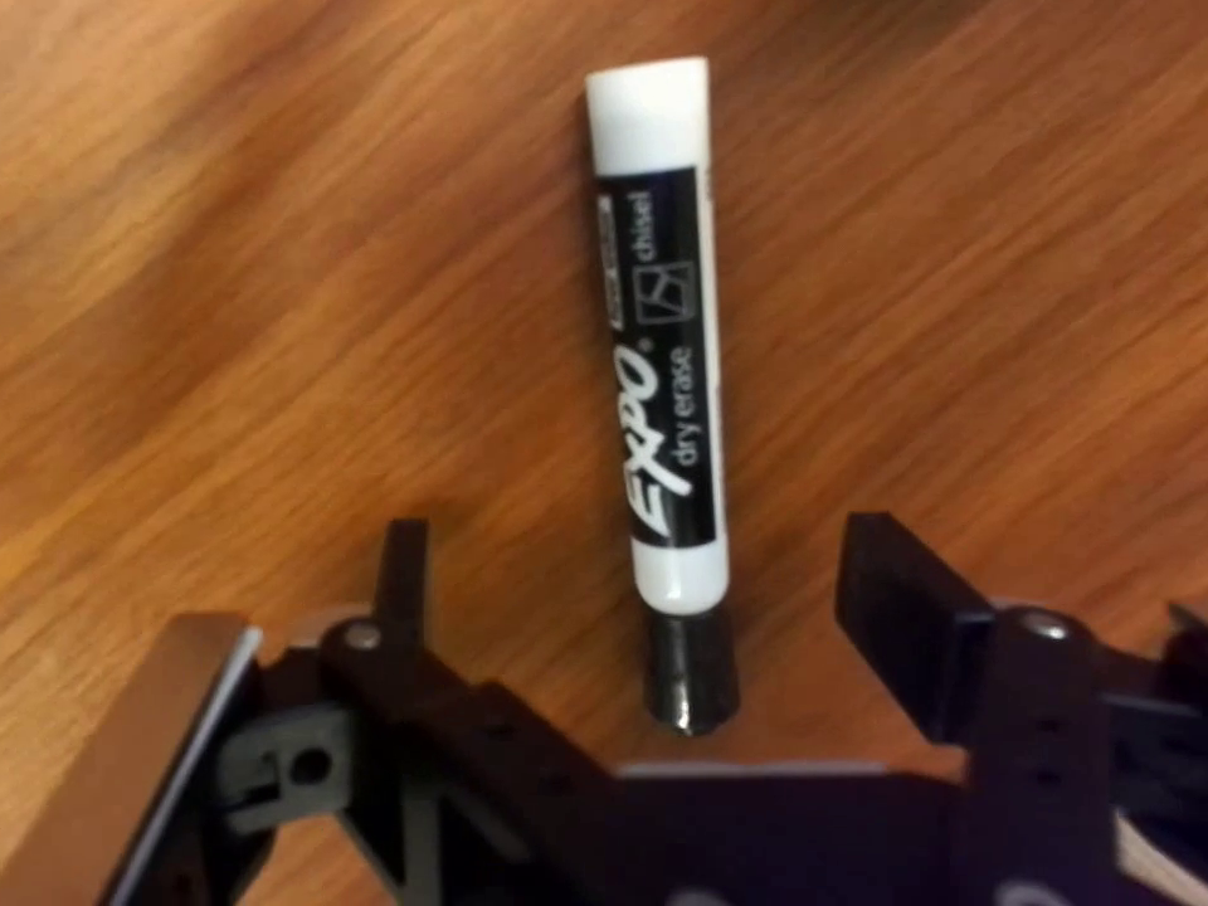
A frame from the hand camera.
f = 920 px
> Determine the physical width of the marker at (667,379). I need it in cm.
around 1.6 centimetres
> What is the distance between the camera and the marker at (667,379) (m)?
around 0.141 metres
